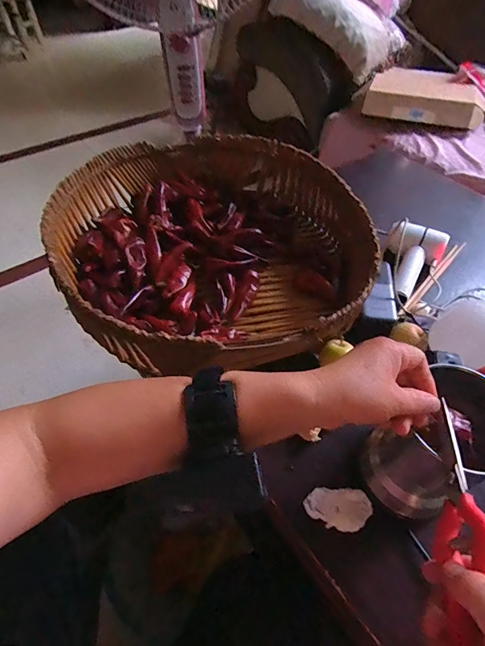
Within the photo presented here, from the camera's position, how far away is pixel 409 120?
144.6 centimetres

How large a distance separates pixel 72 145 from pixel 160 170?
174.6 centimetres

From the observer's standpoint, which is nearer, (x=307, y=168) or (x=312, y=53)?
(x=307, y=168)

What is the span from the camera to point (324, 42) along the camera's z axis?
1.585m

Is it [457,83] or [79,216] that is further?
[457,83]

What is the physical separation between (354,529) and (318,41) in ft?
6.143

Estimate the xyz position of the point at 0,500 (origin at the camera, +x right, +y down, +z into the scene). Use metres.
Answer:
(-0.141, 0.104, 0.219)

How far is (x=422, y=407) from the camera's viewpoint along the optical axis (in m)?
0.296

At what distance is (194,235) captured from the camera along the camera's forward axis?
0.657 metres

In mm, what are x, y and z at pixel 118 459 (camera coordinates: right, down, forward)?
(-86, 95, 260)

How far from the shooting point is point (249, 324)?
57.3 centimetres

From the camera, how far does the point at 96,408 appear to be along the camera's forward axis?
0.265m

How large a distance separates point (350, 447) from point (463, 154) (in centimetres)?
129.0

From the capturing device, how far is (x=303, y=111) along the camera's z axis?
1.798 m

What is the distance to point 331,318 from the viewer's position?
44.7 cm

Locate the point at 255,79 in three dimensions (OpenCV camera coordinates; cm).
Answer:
(6.5, -123.2, 189.6)

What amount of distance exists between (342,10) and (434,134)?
2.186 ft

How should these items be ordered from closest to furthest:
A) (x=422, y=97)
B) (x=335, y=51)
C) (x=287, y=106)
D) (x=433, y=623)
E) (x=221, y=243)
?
(x=433, y=623) < (x=221, y=243) < (x=422, y=97) < (x=335, y=51) < (x=287, y=106)

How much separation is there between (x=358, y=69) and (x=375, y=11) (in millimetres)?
280

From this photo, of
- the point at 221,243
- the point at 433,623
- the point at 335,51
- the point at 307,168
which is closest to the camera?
the point at 433,623

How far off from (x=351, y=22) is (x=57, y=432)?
6.170ft

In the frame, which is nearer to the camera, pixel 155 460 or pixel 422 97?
pixel 155 460

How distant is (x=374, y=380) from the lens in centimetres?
27.4
